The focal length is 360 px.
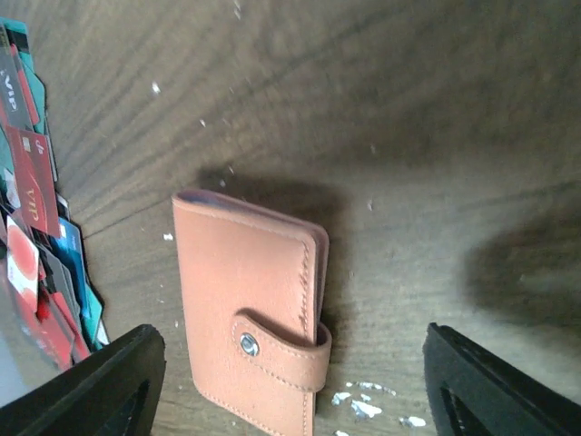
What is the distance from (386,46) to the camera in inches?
3.91

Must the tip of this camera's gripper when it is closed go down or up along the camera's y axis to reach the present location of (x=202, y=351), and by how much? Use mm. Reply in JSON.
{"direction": "down", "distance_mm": 30}

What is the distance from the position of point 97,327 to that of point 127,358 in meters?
0.269

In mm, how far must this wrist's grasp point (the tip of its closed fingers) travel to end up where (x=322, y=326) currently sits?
46

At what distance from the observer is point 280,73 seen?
12.3 cm

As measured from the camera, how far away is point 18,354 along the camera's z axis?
582 millimetres

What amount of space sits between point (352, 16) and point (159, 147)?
0.116 m

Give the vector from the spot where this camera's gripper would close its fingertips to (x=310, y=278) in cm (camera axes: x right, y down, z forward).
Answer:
(0.6, -1.4, 2.4)

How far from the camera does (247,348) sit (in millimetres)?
144

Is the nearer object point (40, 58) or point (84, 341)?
point (40, 58)

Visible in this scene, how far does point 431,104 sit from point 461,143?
13 mm

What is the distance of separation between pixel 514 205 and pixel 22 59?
1.023 ft

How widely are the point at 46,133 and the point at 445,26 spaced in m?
0.279

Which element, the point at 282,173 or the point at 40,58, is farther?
the point at 40,58

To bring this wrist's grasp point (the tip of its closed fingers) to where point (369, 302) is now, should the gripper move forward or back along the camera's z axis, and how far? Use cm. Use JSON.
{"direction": "forward", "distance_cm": 3.2}

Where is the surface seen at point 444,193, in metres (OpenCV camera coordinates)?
(0.045, -0.007, 0.101)

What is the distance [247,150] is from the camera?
14.3 cm

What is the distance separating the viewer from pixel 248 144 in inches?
5.58

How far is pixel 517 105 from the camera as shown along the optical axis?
0.278 ft

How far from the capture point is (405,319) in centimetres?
12.0

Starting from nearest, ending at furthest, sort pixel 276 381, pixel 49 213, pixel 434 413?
pixel 434 413 < pixel 276 381 < pixel 49 213

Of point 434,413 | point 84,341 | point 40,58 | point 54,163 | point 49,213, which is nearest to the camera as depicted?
point 434,413

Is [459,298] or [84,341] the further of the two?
[84,341]

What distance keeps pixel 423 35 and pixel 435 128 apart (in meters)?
0.024

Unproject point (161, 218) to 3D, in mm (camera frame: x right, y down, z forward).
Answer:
(-71, 0, 197)

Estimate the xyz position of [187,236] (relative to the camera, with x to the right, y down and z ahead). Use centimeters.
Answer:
(-4.4, 0.8, 15.3)

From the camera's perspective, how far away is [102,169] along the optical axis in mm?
224
